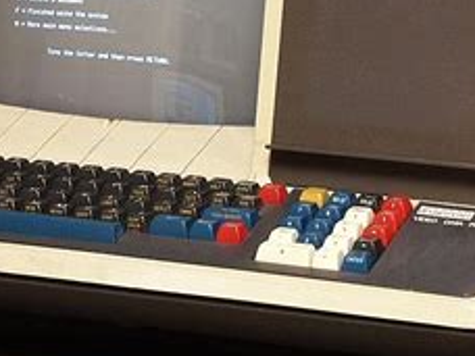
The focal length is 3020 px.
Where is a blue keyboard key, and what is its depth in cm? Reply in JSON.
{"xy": [5, 221], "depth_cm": 199.8}
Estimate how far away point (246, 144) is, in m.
2.081
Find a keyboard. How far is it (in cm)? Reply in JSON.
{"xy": [121, 205], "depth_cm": 199.8}
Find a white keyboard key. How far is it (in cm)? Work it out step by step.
Location: (286, 255)
Opposite edges: (257, 252), (313, 255)
Apparent size = sqrt((313 - 257)**2 + (255 - 252)**2) = 56 px
True size ~ 3.6 cm
Distance from the camera = focal length * true size / apparent size = 3020 * 3.6 / 56 = 194.1 cm
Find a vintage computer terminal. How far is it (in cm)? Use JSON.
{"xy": [284, 48], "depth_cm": 201.9}
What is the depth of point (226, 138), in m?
2.092
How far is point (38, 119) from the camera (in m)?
2.141
